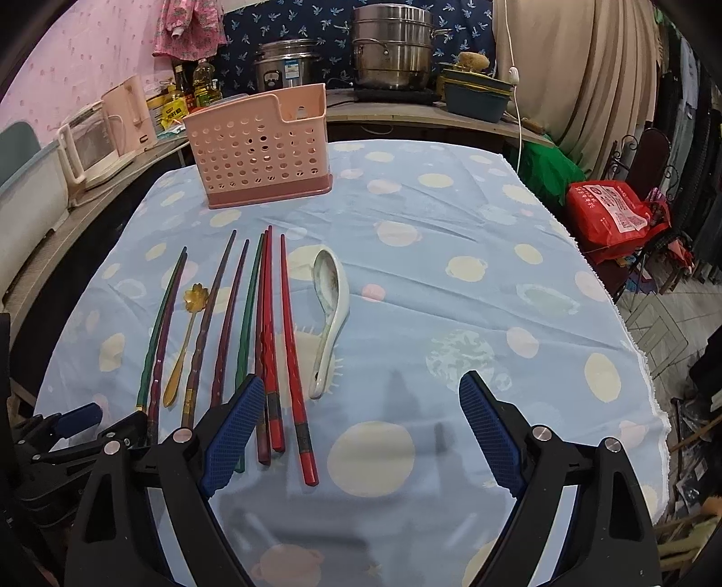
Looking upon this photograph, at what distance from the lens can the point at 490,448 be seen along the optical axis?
2.93 inches

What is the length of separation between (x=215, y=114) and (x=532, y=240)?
40.9 cm

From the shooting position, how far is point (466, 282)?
0.238 meters

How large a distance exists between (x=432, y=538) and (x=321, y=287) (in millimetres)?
206

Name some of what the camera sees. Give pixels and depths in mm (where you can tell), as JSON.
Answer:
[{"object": "ceramic spoon", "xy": [331, 316], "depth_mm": 214}, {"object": "green tub", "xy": [476, 101], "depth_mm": 594}, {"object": "table", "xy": [451, 253], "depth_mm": 264}, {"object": "red bag", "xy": [613, 216]}, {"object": "chopsticks", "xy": [270, 338], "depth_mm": 201}, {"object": "kettle", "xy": [128, 117]}]

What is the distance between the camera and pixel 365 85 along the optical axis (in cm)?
71.4

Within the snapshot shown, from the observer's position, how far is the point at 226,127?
10.30 inches

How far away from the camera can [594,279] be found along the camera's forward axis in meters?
0.244

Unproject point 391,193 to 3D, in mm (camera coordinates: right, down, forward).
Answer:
(38, -142, 342)

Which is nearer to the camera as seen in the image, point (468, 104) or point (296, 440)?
point (296, 440)

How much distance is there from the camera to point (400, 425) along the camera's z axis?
16.1 cm

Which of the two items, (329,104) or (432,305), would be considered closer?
(432,305)

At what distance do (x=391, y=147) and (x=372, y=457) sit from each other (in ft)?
1.665

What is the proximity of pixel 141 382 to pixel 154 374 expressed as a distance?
0.015m

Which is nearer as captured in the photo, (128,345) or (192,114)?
(128,345)

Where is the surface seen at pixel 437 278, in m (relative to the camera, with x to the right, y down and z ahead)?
(0.067, -0.022, 0.242)

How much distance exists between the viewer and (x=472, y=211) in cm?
31.5

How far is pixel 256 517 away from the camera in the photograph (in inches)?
4.76
